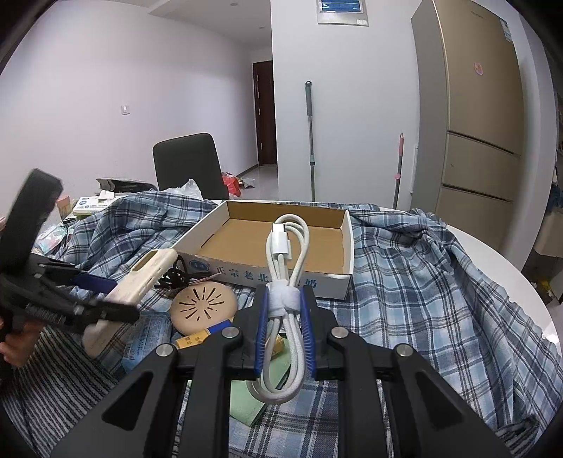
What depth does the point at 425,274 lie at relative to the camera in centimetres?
24.8

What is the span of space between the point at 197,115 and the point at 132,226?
2492 millimetres

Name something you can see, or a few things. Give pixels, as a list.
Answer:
- cardboard box (268,278)

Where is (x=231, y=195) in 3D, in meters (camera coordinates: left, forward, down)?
(0.602, 2.596, -0.489)

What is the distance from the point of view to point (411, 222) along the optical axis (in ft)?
1.045

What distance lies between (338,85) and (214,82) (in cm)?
220.4

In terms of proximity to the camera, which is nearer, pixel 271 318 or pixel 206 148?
pixel 271 318

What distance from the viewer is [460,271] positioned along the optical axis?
21.2 centimetres

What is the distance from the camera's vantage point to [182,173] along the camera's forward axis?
1049 millimetres

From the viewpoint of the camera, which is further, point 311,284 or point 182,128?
point 182,128

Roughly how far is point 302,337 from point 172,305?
18.7cm

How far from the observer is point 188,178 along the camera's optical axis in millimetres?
1079

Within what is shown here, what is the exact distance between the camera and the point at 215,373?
0.053 metres

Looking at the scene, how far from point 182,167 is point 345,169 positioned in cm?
99.7

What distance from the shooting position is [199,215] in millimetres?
431

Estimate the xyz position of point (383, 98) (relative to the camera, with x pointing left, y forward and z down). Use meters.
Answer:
(-0.638, 1.031, -0.844)

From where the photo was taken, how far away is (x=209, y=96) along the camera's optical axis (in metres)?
2.380

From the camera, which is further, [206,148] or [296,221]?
[206,148]
